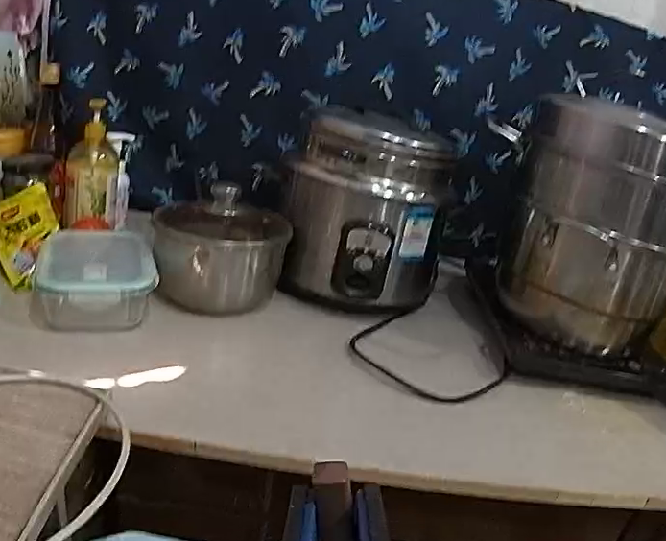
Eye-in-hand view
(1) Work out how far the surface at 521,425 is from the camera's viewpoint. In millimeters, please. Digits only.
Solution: 631
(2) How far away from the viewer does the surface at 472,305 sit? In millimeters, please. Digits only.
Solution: 953
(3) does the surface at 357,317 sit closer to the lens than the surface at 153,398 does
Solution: no
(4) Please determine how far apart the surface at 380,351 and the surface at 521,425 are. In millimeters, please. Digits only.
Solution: 202
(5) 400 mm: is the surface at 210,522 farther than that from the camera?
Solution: yes
